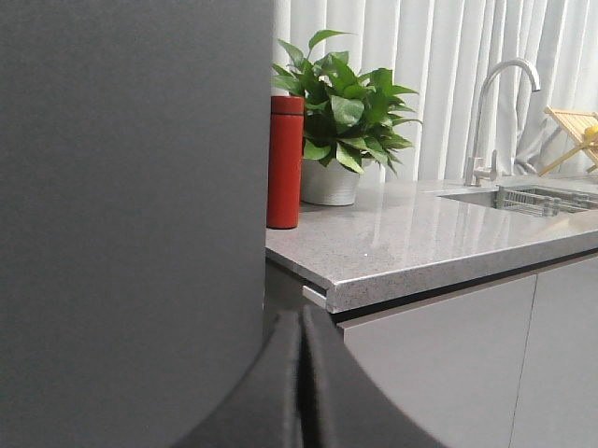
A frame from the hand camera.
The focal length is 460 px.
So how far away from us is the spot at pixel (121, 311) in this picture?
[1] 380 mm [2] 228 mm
[1] 380 mm
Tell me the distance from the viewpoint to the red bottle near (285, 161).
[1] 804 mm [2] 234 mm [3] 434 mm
[1] 804 mm
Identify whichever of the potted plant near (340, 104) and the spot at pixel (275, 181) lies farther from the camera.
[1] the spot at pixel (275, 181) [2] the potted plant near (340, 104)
[2] the potted plant near (340, 104)
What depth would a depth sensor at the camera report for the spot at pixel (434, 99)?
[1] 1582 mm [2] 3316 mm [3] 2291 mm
[1] 1582 mm
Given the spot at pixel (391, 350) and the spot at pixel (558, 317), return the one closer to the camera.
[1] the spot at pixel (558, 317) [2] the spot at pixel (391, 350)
[2] the spot at pixel (391, 350)
